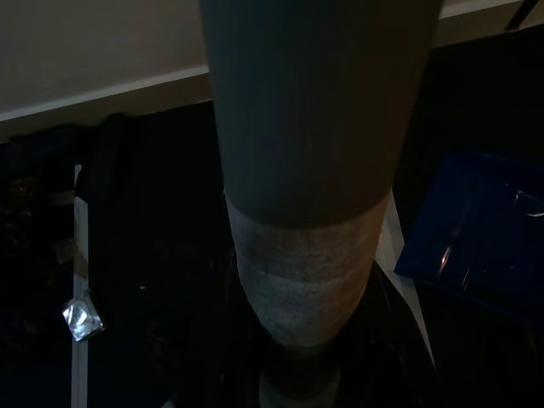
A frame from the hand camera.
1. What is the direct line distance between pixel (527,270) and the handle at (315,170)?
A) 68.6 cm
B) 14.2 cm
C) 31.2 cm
A) 68.6 cm
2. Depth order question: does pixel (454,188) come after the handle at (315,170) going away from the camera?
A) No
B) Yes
B) Yes
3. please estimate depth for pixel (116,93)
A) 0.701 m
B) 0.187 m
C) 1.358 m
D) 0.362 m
A) 0.701 m
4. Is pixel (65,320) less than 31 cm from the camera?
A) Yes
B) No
B) No
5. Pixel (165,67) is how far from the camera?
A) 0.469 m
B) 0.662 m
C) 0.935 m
B) 0.662 m
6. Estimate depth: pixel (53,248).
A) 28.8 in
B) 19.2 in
A) 28.8 in
